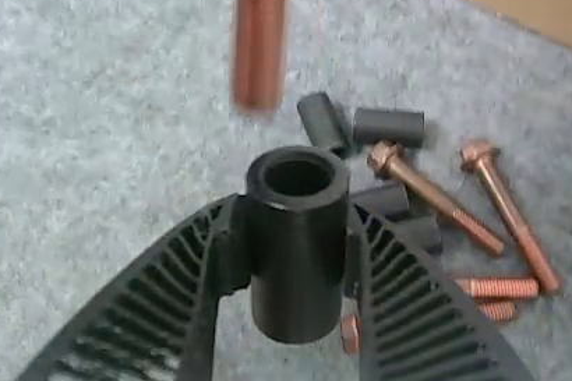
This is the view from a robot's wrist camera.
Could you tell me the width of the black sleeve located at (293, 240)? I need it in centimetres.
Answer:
1.9 cm
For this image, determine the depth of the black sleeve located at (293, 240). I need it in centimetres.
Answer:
11.9 cm
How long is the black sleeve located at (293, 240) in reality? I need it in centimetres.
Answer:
4.3 cm
